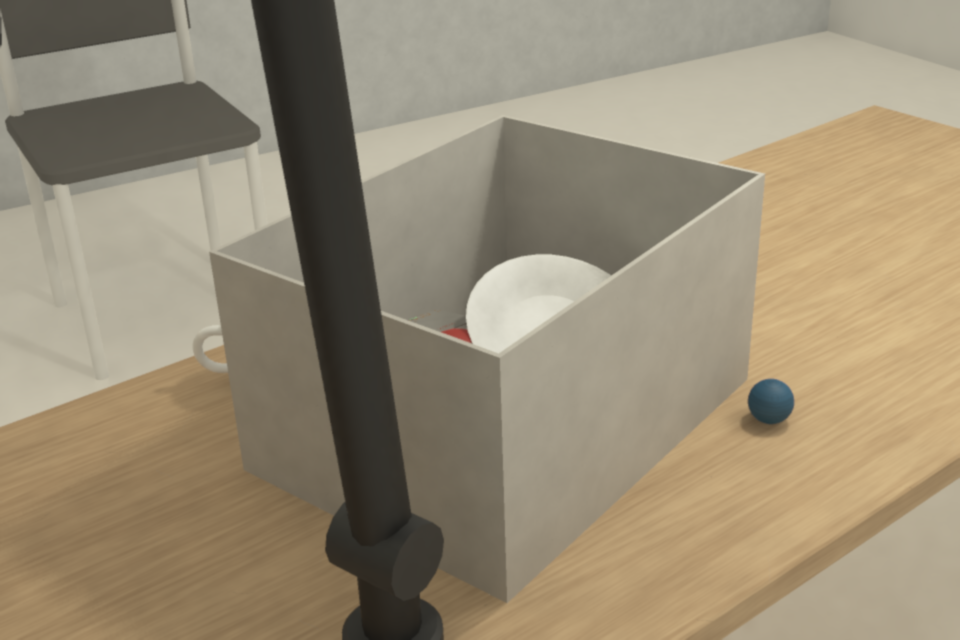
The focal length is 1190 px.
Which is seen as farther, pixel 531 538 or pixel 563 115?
pixel 563 115

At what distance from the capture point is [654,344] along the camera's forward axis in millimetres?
1000

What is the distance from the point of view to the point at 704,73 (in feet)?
13.538

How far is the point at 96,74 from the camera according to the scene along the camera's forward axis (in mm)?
3243

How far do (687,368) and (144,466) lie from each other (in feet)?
1.651

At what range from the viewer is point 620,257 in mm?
1224

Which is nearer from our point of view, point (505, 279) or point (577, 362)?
point (577, 362)

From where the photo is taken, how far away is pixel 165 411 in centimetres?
117.6

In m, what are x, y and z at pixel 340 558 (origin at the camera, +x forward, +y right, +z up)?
(0.807, -0.094, -0.162)

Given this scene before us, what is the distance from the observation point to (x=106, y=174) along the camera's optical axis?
228.0cm

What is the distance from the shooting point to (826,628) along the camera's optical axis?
1.761m

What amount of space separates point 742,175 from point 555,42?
116.28 inches

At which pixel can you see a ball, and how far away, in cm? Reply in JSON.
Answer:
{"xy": [771, 401], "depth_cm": 109.5}

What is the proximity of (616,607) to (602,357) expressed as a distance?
192mm

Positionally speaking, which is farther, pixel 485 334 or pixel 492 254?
pixel 492 254

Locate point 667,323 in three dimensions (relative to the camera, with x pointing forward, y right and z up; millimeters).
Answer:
(1009, 159, -3)

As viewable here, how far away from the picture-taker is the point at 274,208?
3214mm

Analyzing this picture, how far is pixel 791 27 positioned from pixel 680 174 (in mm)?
3569
